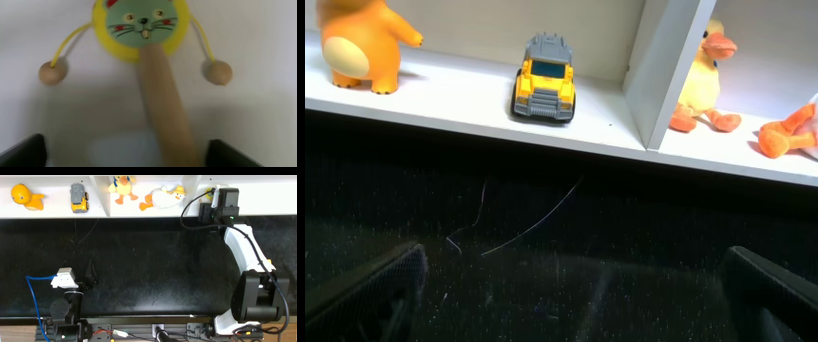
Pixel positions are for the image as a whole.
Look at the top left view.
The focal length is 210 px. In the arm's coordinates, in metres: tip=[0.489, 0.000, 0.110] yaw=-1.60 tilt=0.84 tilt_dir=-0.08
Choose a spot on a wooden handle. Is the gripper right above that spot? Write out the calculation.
Wooden handle: at (164, 114)
Spot straight below the gripper: (132, 135)
Gap right in the picture ≈ 0.017 m
Gap up in the picture ≈ 0.011 m
Picture right, in the arm's axes = (cos(yaw), sin(yaw)) = (cos(-1.60), sin(-1.60)) = (-0.029, -1.000)
Picture up, in the arm's axes = (-sin(yaw), cos(yaw)) = (1.000, -0.029)
Move = gap right × picture right + gap up × picture up = 0.017 × (-0.029, -1.000) + 0.011 × (1.000, -0.029) = (0.011, -0.017) m
Goal = tip + move = (0.489, 0.000) + (0.011, -0.017) = (0.500, -0.017) m
Length of the move = √(0.011² + (-0.017)²) = 0.02025 m
Lined up (within 0.02 m)? 0.02025 ≥ 0.02, so no
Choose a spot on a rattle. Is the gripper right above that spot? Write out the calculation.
Rattle: at (142, 23)
Spot straight below the gripper: (132, 135)
Gap right in the picture ≈ 0.006 m
Gap up in the picture ≈ 0.062 m
Picture right, in the arm's axes = (cos(yaw), sin(yaw)) = (cos(-1.60), sin(-1.60)) = (-0.029, -1.000)
Picture up, in the arm's axes = (-sin(yaw), cos(yaw)) = (1.000, -0.029)
Move = gap right × picture right + gap up × picture up = 0.006 × (-0.029, -1.000) + 0.062 × (1.000, -0.029) = (0.062, -0.008) m
Goal = tip + move = (0.489, 0.000) + (0.062, -0.008) = (0.551, -0.008) m
Length of the move = √(0.062² + (-0.008)²) = 0.063 m
Lined up (within 0.02 m)? 0.063 ≥ 0.02, so no
